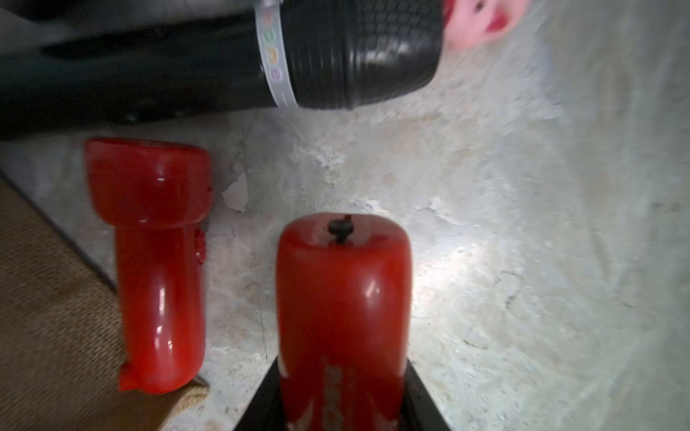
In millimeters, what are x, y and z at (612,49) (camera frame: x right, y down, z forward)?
(148, -87, 131)

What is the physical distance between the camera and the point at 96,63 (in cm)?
10.0

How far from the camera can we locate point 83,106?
0.106 m

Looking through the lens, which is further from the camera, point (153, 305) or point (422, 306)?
point (422, 306)

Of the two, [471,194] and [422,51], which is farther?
[471,194]

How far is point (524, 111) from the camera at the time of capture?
0.448ft

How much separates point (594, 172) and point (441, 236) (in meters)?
0.098

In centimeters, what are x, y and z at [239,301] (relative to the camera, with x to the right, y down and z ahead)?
(-6.5, 4.9, 15.5)

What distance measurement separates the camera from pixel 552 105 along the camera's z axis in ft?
0.448

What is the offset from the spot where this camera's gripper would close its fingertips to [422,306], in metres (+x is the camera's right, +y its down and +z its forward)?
(0.055, 0.004, 0.066)

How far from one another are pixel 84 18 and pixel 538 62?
23.3 centimetres

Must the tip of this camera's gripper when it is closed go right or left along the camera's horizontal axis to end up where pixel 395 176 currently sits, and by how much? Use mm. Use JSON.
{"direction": "right", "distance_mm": 32}

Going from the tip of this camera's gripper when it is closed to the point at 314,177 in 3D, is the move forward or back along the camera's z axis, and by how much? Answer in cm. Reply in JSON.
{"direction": "forward", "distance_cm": 4.5}

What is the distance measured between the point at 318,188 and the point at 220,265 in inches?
2.97

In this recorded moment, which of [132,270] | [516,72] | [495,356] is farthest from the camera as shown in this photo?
[495,356]

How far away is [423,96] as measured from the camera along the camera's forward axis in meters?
0.133

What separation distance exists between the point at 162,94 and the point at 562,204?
22.4 cm

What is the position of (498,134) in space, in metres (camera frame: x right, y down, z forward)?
(0.091, -0.046, 0.139)

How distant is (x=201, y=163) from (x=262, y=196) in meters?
0.036

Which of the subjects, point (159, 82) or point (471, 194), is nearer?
point (159, 82)

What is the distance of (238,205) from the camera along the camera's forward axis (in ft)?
0.464

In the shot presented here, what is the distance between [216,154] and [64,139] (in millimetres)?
79

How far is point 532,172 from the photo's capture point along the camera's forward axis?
145 mm

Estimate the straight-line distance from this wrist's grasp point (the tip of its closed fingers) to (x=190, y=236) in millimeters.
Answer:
89

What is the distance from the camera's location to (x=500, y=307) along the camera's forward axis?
16.4cm

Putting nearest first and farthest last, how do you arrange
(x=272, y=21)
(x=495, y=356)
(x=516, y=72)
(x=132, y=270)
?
(x=272, y=21) < (x=132, y=270) < (x=516, y=72) < (x=495, y=356)

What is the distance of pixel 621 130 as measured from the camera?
141 mm
